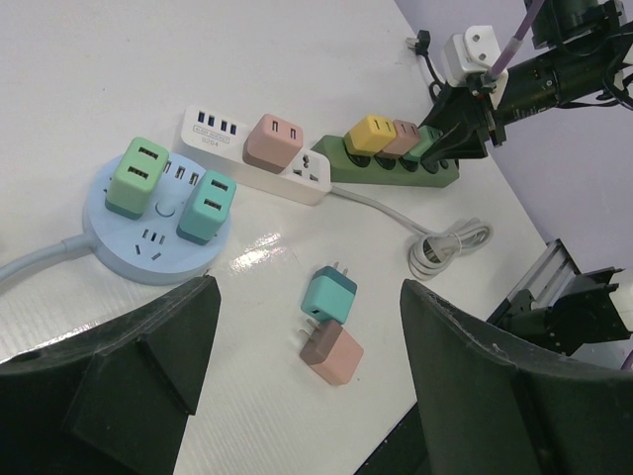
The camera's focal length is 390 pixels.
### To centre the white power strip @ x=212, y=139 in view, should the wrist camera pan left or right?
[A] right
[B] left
B

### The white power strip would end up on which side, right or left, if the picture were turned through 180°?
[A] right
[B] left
A

